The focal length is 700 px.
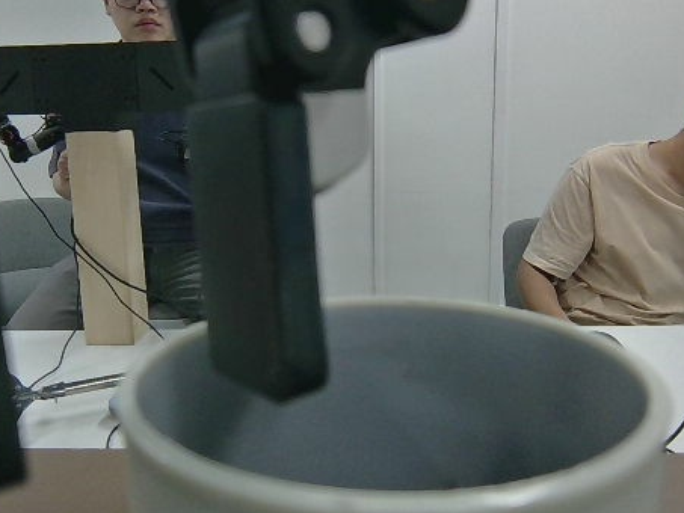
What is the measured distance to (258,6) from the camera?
10.8 centimetres

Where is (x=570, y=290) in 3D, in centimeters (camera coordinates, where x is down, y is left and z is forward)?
(7.9, -52.7, 163.9)

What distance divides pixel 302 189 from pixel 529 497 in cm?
5.8

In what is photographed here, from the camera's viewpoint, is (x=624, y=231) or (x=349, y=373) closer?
(x=349, y=373)

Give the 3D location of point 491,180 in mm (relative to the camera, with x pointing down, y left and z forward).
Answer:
(-275, -537, 2531)

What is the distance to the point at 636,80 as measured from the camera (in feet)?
8.083

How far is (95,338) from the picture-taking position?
1285mm

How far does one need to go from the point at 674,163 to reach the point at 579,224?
0.739ft

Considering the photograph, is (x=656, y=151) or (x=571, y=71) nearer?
(x=656, y=151)

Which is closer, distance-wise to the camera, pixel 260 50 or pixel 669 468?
pixel 260 50

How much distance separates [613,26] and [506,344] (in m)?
2.584

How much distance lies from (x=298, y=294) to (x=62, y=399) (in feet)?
3.438

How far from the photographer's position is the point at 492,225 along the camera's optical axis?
2.568 m

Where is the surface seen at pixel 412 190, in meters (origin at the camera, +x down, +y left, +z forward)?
(-0.238, -0.256, 2.537)

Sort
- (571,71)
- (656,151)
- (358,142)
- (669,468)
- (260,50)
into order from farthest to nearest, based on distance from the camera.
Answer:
(571,71)
(656,151)
(669,468)
(358,142)
(260,50)

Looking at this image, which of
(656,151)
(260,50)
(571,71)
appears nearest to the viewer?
(260,50)

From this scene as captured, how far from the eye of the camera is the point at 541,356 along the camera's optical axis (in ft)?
0.451

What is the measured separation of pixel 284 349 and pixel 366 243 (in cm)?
247.6

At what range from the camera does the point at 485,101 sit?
2.473 meters

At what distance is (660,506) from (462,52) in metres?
2.076

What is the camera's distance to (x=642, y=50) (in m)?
2.443

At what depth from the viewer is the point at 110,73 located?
119.5cm

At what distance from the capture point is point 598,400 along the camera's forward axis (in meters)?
0.127
